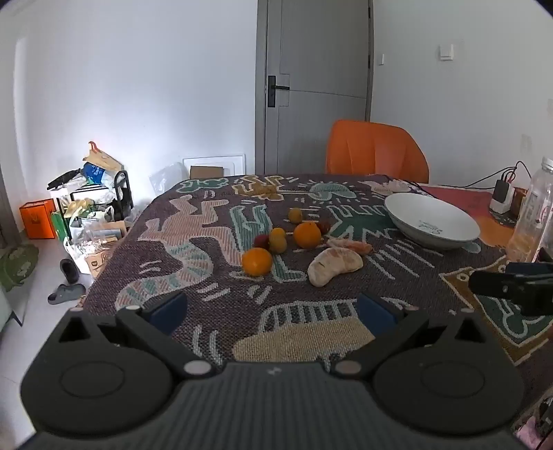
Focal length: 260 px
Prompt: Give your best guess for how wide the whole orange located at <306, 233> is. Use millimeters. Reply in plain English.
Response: The breadth of the whole orange located at <306, 233> is about 39 millimeters.

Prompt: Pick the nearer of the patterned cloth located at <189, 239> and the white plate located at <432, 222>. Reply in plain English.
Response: The patterned cloth located at <189, 239> and the white plate located at <432, 222> differ in depth, and the closer of them is the patterned cloth.

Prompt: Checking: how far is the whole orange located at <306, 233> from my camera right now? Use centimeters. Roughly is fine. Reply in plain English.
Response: From the lens, the whole orange located at <306, 233> is about 37 centimeters away.

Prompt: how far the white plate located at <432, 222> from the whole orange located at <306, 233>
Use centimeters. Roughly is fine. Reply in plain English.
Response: The Euclidean distance from the white plate located at <432, 222> to the whole orange located at <306, 233> measures 30 centimeters.

